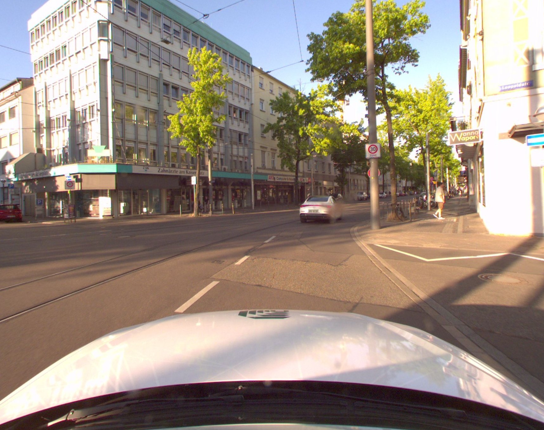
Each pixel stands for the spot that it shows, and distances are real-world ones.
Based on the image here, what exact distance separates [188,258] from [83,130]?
76.9 feet

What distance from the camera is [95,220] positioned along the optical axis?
22.0m

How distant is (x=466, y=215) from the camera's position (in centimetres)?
1779

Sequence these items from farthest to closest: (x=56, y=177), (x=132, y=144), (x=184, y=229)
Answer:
(x=132, y=144), (x=56, y=177), (x=184, y=229)

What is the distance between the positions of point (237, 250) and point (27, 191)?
26109 millimetres

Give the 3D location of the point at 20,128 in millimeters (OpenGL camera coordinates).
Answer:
(-25950, 8748, -30069)

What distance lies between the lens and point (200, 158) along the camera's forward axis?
101 feet

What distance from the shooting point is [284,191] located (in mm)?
46195

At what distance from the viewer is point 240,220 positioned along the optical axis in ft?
61.1

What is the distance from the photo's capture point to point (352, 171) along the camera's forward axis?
233 feet

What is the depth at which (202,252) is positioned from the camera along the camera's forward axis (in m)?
8.40

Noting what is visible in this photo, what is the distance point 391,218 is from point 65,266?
1504cm

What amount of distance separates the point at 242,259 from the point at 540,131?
32.5 feet

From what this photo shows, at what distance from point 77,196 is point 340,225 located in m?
22.7

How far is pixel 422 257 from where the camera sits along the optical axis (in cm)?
761

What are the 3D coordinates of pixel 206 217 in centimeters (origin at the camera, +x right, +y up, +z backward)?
(-522, -14, -2416)

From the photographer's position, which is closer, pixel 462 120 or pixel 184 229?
pixel 184 229

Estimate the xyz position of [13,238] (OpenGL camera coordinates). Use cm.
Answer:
(-1116, -99, -1290)

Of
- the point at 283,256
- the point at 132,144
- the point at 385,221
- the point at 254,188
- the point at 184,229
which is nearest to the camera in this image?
the point at 283,256

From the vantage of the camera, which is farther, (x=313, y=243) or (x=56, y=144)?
(x=56, y=144)

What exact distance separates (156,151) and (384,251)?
23.8 metres

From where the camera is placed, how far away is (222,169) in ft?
108

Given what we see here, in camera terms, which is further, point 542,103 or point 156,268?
point 542,103
